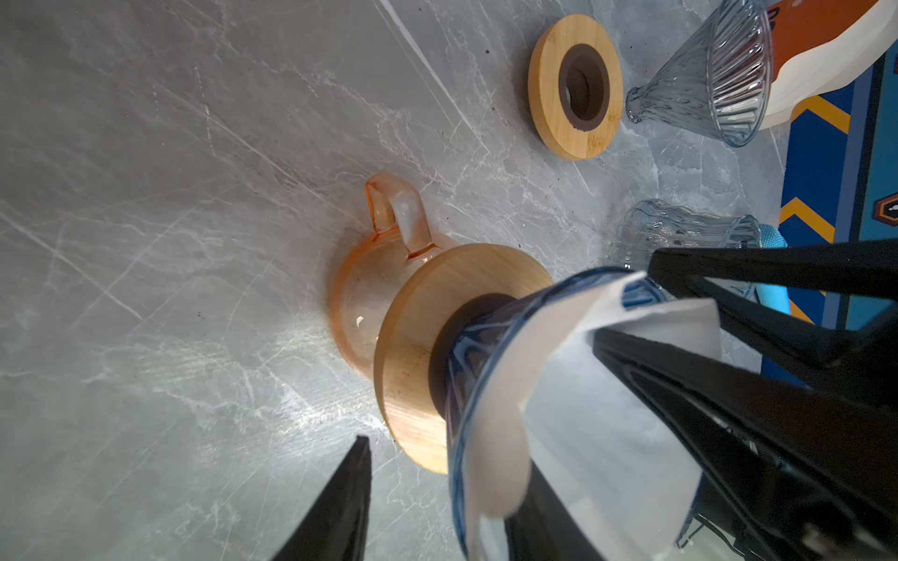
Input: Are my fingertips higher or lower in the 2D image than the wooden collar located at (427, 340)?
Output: lower
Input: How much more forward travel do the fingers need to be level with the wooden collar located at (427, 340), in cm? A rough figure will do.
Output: 4
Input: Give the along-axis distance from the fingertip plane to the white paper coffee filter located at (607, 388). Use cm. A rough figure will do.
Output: 3
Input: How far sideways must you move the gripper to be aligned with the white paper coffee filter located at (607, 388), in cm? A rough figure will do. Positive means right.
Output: 7
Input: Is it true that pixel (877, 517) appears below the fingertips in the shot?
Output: yes
